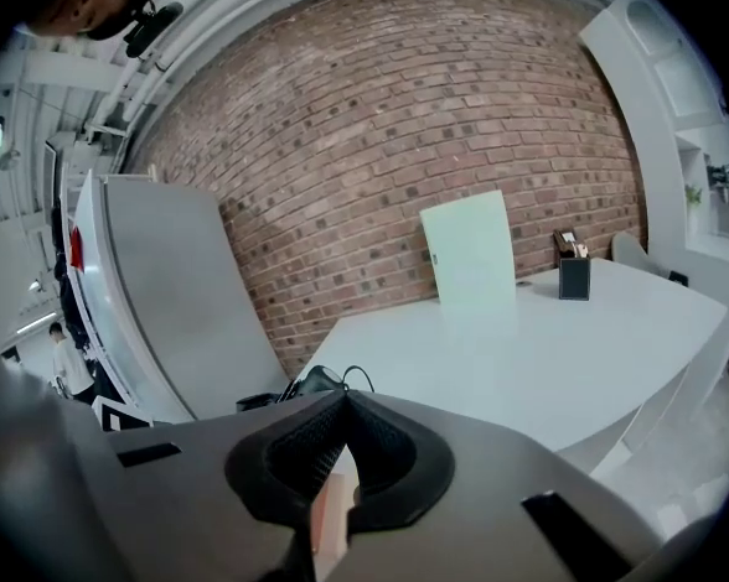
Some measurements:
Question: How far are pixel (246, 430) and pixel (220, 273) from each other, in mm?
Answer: 816 mm

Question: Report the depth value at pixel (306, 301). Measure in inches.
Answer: 32.5 in

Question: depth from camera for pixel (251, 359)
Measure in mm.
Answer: 694 mm

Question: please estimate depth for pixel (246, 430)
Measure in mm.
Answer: 55 mm

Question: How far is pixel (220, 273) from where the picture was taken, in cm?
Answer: 64.9 cm

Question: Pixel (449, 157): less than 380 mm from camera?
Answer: No

